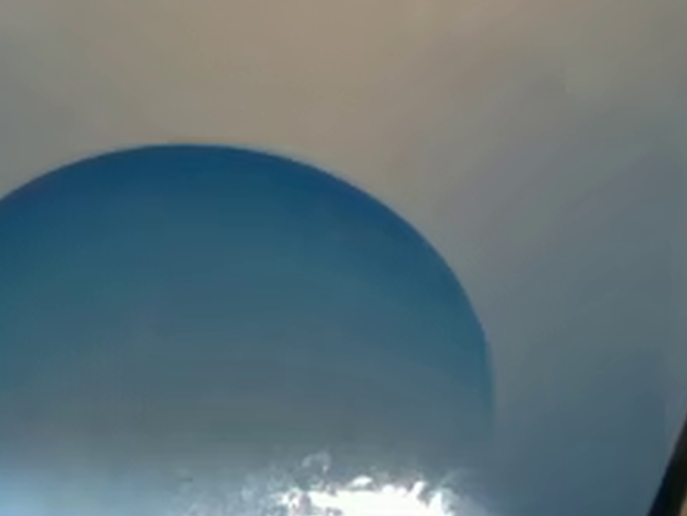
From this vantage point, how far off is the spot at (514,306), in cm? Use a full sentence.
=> The distance between the lens and the spot at (514,306) is 7.5 centimetres.
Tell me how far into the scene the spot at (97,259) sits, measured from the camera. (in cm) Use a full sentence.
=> The distance from the camera to the spot at (97,259) is 6.8 centimetres.
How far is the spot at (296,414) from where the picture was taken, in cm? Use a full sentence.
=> Along the camera's viewing axis, the spot at (296,414) is 7.5 centimetres out.
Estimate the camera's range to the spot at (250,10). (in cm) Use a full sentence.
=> The spot at (250,10) lies at roughly 6.4 centimetres from the camera.
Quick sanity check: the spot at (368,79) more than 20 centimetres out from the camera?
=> no
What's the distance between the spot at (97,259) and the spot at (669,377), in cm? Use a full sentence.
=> The actual distance between the spot at (97,259) and the spot at (669,377) is close to 4.4 centimetres.
